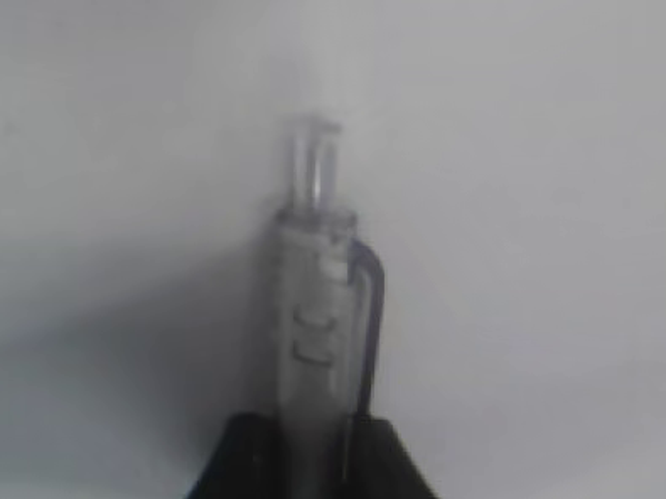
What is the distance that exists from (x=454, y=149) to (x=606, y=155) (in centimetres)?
2.1

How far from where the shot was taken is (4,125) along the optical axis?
0.096m

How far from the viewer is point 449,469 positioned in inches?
4.89

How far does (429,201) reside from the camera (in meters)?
0.109

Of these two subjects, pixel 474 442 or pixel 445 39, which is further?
pixel 474 442

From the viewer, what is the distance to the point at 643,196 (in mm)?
114

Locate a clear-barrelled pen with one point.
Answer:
[314,343]

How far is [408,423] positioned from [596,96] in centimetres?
5.1

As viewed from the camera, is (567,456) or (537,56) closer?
(537,56)

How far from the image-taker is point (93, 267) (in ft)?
0.341

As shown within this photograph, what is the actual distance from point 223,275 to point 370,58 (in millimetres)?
33

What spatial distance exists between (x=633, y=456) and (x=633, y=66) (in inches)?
2.33

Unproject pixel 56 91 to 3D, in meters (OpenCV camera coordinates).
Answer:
(-0.032, -0.018, 0.096)

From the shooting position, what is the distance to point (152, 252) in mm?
105

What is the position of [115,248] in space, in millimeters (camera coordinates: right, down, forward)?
(-28, 0, 104)

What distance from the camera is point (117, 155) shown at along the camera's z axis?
100 mm

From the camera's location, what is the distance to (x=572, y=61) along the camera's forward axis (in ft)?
0.346
